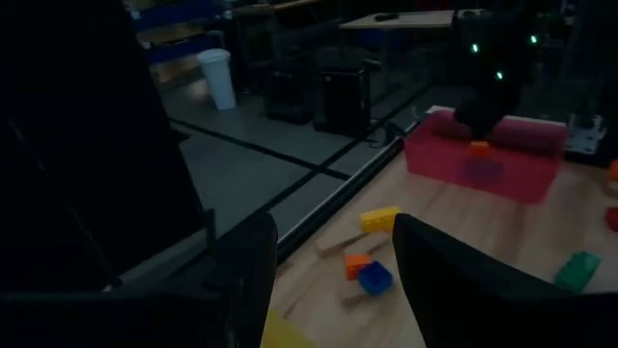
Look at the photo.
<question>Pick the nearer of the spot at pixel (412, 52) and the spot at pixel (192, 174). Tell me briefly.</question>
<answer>Going with the spot at pixel (192, 174).</answer>
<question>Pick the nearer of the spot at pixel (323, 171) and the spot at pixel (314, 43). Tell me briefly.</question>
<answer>Going with the spot at pixel (323, 171).</answer>
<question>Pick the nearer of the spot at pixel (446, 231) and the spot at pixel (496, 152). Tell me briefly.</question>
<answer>Going with the spot at pixel (446, 231).</answer>
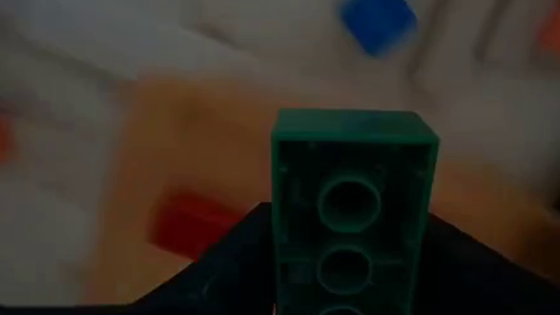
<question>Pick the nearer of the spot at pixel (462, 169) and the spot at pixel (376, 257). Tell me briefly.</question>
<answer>Going with the spot at pixel (376, 257).</answer>
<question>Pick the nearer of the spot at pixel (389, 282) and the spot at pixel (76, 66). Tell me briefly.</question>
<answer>Going with the spot at pixel (389, 282).</answer>
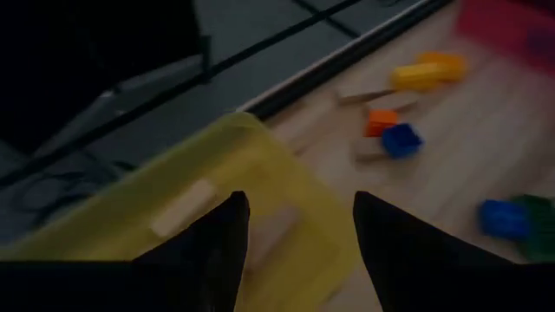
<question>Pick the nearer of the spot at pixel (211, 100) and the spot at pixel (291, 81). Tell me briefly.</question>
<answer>Going with the spot at pixel (291, 81).</answer>
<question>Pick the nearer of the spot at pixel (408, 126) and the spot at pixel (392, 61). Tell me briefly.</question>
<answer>Going with the spot at pixel (408, 126).</answer>
